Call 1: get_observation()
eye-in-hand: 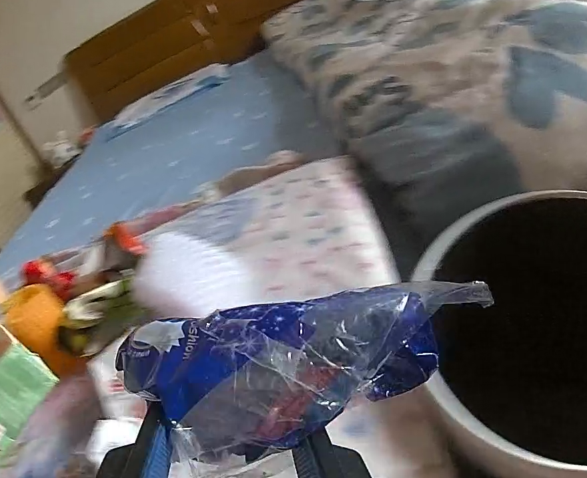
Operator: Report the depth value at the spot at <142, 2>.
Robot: 6.5 feet
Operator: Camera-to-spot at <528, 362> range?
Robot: 0.7 feet
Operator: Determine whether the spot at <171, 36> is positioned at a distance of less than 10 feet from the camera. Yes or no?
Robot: yes
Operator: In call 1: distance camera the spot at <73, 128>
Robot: 7.5 feet
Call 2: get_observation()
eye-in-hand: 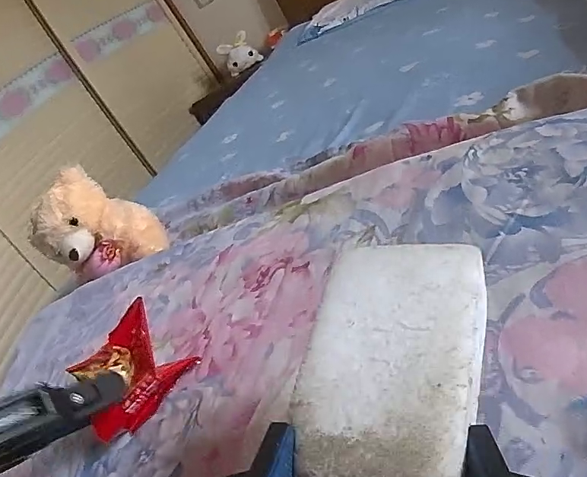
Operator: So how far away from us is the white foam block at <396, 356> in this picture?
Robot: 0.4 feet
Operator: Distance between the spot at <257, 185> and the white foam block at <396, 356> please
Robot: 1.8 feet
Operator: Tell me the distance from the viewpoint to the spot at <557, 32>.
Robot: 2.1 feet
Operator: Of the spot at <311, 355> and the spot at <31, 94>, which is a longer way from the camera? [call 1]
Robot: the spot at <31, 94>
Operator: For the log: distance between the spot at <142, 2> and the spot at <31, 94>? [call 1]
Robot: 3.1 feet
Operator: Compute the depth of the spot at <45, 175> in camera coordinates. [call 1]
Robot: 8.0 feet
